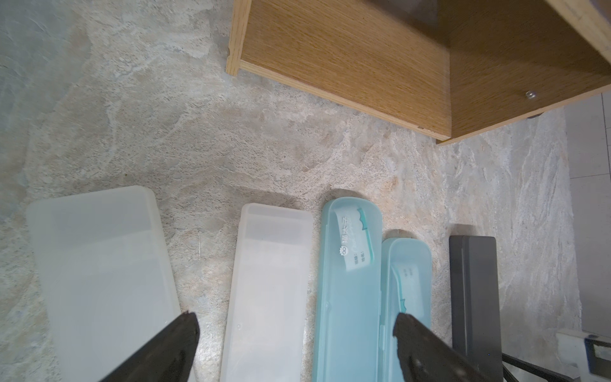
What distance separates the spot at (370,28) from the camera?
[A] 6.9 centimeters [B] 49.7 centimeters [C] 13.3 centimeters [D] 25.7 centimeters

D

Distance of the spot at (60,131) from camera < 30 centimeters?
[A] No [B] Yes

B

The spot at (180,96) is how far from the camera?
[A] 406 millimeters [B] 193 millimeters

B

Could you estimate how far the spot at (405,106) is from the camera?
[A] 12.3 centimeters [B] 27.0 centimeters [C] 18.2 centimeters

B

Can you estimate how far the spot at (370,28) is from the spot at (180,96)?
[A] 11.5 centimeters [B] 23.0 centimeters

B

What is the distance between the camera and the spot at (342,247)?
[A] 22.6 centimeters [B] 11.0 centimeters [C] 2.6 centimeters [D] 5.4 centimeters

A

